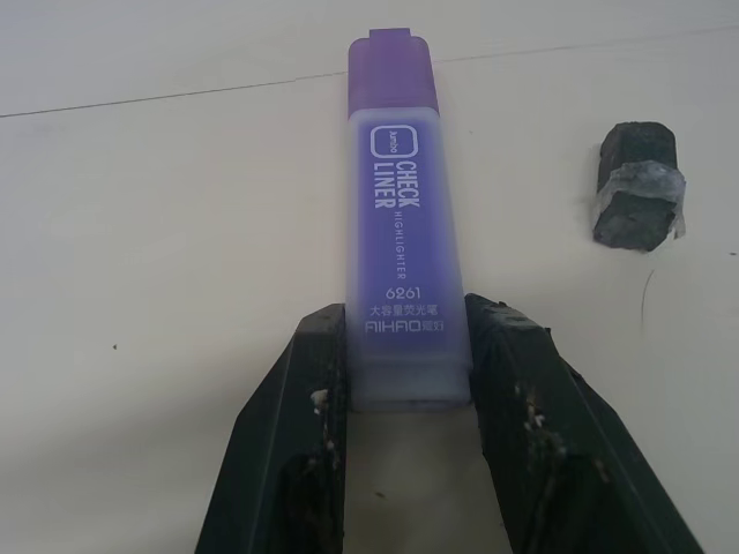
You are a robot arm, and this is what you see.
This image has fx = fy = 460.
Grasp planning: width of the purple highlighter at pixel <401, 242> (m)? The real-world width of the purple highlighter at pixel <401, 242> is close to 0.024 meters.
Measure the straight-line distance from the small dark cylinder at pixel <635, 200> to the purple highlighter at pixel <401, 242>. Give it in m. As the crow flies, the small dark cylinder at pixel <635, 200> to the purple highlighter at pixel <401, 242> is 0.059 meters.
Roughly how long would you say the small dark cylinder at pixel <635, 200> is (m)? Lengthwise, the small dark cylinder at pixel <635, 200> comes in at around 0.033 meters.
